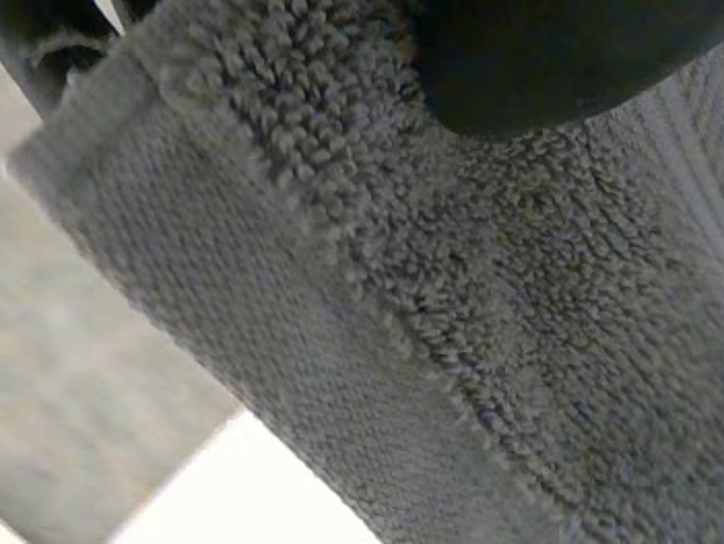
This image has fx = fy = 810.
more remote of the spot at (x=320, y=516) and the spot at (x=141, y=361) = spot at (x=141, y=361)
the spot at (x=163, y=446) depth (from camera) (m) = 0.725
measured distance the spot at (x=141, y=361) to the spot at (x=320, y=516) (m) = 0.279
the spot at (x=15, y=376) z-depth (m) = 0.682
